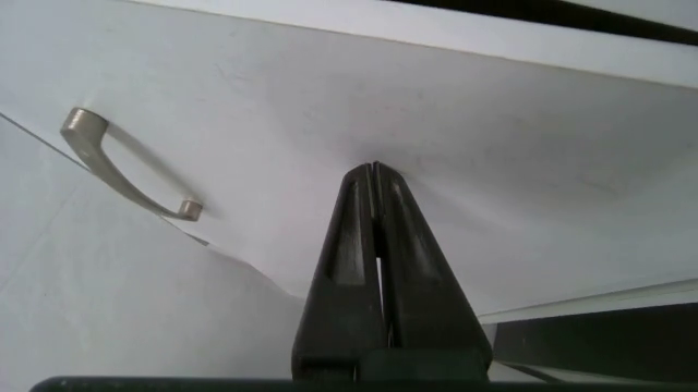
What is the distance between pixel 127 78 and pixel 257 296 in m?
0.831

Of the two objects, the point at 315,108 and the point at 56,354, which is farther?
the point at 56,354

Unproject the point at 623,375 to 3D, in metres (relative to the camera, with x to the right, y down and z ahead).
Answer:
(0.327, 0.213, 0.417)

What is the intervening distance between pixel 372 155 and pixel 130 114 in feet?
0.434

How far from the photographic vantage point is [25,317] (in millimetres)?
909

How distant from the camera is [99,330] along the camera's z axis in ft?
2.932

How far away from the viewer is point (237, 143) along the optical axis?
0.169 m

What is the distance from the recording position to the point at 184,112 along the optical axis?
16.0 cm

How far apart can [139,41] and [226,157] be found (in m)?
0.073

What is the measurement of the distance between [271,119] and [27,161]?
1289 mm

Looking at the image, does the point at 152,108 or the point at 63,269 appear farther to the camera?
the point at 63,269

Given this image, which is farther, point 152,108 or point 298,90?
point 152,108

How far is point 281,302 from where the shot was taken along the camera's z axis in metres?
0.904

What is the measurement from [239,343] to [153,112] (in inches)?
32.83

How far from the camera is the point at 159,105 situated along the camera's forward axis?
0.162 m

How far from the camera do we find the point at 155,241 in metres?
0.962

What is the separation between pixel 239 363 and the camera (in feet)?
2.835

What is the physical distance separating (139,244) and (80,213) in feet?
0.667

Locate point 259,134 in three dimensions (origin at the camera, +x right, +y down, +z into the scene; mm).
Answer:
(-38, -26, 154)

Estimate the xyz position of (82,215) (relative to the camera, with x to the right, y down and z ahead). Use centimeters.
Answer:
(-73.5, 5.7, 99.1)

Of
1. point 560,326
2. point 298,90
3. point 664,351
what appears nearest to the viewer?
point 298,90

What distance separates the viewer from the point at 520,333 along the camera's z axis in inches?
26.97

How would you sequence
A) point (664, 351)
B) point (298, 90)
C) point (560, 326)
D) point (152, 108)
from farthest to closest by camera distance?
point (560, 326), point (664, 351), point (152, 108), point (298, 90)
